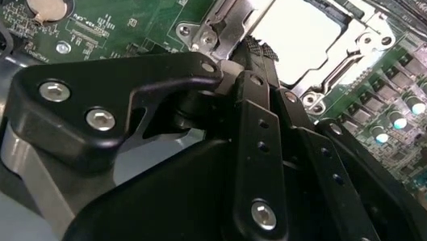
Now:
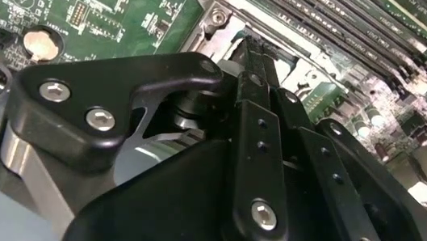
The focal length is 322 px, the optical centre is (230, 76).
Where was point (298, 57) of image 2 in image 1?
[350, 17]
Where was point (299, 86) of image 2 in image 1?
[348, 54]
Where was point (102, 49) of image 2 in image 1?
[119, 9]
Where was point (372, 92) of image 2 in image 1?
out of view
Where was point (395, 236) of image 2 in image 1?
on the gripper
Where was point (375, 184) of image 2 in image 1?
on the gripper
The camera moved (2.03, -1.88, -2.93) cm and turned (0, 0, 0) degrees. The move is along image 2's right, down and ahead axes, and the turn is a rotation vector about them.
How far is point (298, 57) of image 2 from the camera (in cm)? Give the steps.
In image 1: (350, 17)
Lens distortion: small
Corrected for the turn = (350, 17) rotated by (0, 0, 0) degrees = (350, 17)
Parallax in x = 350 - 298 = 52 px
Pixels from centre = 350 - 230 = 120 px
Depth = (focal length * move right - pixels from centre * move ahead) / parallax = (322 * 2.03 - 120 * (-2.93)) / 52 = (653.66 - (-351.6)) / 52 = 1005.26 / 52 = 19.3 cm
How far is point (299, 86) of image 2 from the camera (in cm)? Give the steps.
In image 1: (348, 54)
Lens distortion: small
Corrected for the turn = (348, 54) rotated by (0, 0, 0) degrees = (348, 54)
Parallax in x = 348 - 299 = 49 px
Pixels from centre = 348 - 230 = 118 px
Depth = (focal length * move right - pixels from centre * move ahead) / parallax = (322 * 2.03 - 118 * (-2.93)) / 49 = (653.66 - (-345.74)) / 49 = 999.4 / 49 = 20.4 cm
